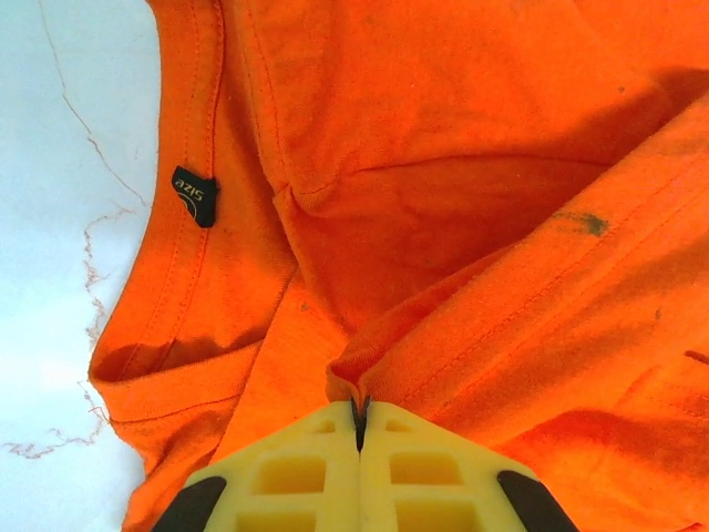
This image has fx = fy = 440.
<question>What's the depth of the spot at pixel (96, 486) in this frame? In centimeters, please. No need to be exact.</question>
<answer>18 centimetres</answer>
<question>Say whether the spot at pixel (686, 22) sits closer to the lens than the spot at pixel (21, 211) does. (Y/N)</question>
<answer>Y</answer>
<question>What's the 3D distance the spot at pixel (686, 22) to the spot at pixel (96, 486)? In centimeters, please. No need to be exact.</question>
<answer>27 centimetres</answer>
